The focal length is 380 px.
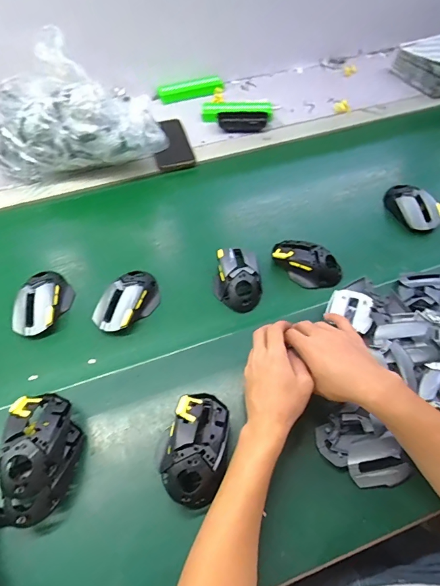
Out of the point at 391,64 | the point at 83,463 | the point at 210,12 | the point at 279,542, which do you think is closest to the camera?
the point at 279,542

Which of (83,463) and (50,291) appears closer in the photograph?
(83,463)

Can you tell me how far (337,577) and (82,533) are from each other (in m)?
0.32

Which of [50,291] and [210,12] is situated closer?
[50,291]

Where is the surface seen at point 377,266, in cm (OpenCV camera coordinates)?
(27.1, -4.3, 64.9)

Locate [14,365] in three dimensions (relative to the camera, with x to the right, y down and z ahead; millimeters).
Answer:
(-288, 103, 529)

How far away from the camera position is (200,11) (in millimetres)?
1610

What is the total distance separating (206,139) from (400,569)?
80.5 centimetres

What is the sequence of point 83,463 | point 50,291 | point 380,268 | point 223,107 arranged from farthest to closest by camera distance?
1. point 223,107
2. point 380,268
3. point 50,291
4. point 83,463

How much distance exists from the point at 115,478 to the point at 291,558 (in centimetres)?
22.0

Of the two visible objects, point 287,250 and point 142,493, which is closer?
point 142,493

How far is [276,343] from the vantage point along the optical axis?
43.6cm

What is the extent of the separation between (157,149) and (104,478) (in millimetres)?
575

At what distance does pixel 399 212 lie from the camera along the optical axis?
67.7 centimetres

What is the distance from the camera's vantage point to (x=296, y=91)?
909mm

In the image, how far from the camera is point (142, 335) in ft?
1.83

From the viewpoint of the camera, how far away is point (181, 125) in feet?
2.78

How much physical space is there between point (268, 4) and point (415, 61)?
2.444 feet

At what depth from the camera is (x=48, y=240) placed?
876mm

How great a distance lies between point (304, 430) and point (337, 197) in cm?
46.0

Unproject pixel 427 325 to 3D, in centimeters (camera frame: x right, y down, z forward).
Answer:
(27.8, 4.4, 49.9)

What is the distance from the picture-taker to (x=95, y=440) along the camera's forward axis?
18.27 inches

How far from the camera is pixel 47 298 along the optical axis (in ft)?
1.83
